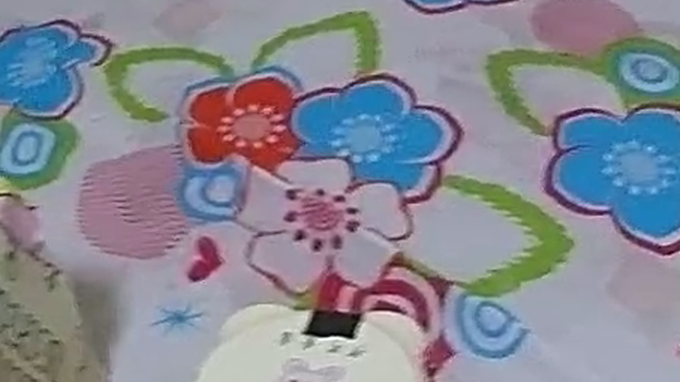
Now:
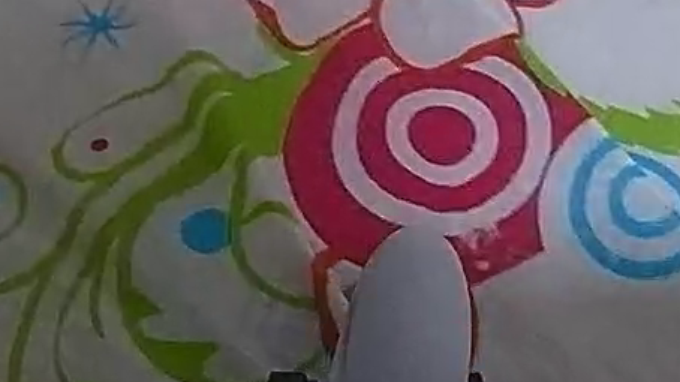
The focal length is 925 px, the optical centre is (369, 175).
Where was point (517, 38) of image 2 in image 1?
[402, 254]
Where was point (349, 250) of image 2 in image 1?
out of view
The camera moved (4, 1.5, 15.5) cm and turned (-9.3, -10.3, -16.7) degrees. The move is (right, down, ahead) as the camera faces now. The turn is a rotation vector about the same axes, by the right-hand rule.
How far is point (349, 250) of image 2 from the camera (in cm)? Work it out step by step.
Match in image 1: out of view, so can't triangulate
Depth by eye ≈ 14.3 cm
